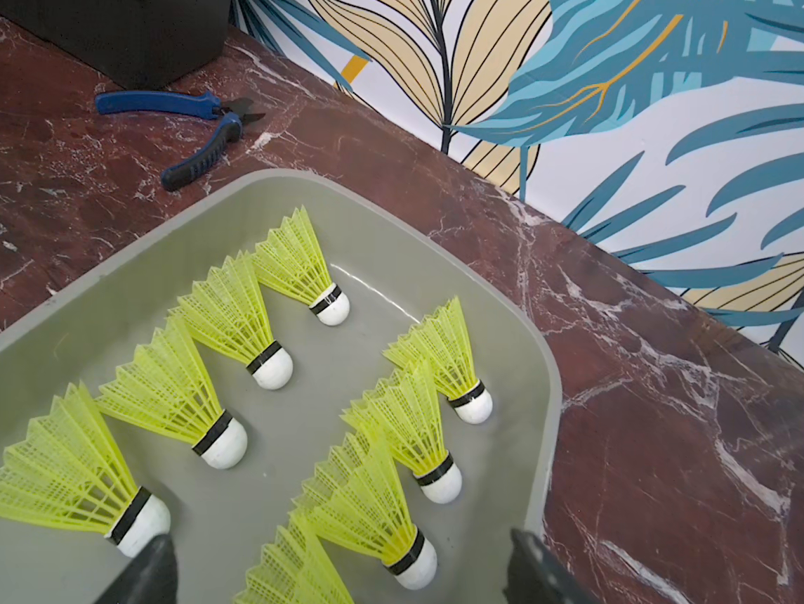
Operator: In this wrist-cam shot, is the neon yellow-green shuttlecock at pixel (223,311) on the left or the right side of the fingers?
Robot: left
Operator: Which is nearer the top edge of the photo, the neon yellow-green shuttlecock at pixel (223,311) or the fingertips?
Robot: the neon yellow-green shuttlecock at pixel (223,311)
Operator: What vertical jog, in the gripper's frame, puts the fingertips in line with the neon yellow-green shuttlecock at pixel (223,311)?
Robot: down 5.2 cm
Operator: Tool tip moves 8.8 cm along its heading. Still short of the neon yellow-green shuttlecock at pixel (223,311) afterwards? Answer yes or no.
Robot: yes
